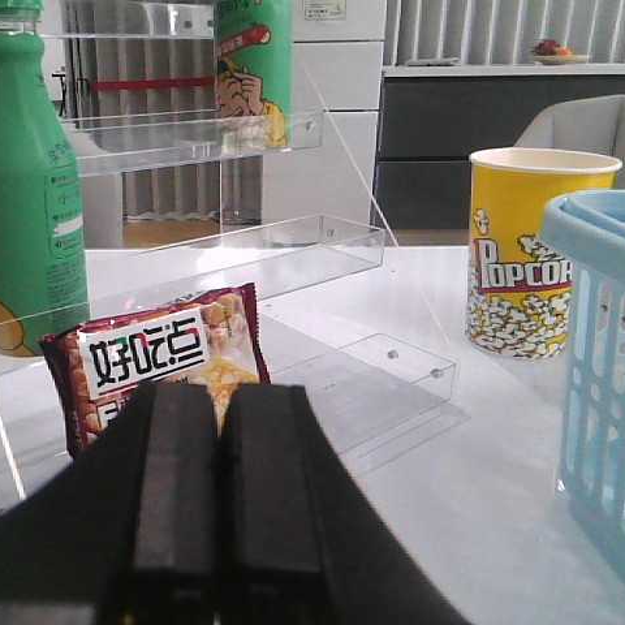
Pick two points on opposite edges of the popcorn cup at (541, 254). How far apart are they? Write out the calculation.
Physical size ≈ 19.4 cm
Edges: (537, 357), (546, 149)
Size in the image = √((546 − 537)² + (357 − 149)²) = 208 px
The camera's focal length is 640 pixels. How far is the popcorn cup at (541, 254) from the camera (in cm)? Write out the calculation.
Depth = focal length × physical size ÷ size in the image = 640 × 19.4 ÷ 208 = 59.7 cm
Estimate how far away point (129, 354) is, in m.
0.359
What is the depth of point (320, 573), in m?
0.068
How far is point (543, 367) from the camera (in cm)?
57.2
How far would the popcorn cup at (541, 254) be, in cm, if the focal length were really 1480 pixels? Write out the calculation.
Depth = focal length × physical size ÷ size in the image = 1480 × 19.4 ÷ 208 = 138.0 cm
